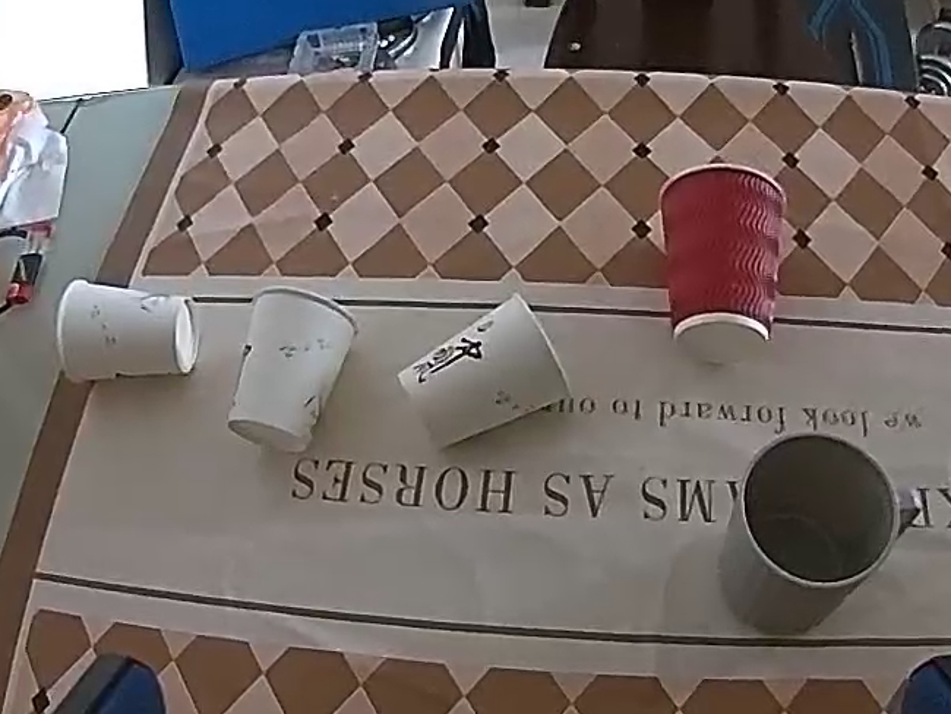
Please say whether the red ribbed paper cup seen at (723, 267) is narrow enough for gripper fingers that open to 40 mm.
no
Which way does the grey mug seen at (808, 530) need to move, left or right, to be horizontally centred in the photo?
left
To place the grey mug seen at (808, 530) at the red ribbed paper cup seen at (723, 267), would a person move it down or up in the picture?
up
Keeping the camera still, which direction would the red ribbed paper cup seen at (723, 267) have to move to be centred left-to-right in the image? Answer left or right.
left
